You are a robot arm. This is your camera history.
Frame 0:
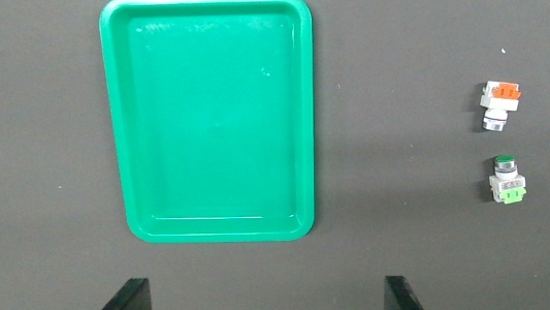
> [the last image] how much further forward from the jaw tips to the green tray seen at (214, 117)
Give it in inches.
15.4 inches from the fingertips.
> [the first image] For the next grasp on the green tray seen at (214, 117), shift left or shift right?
I'm going with left.
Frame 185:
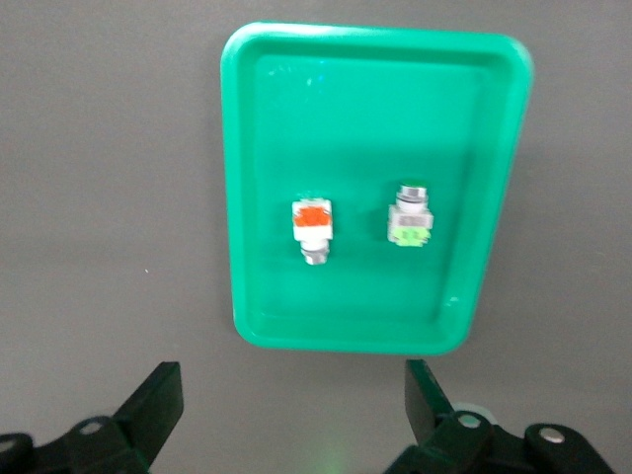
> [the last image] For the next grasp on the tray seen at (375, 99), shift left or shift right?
My answer: right.
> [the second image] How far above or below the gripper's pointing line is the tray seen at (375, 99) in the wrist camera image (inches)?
Offset is 7.0 inches up.
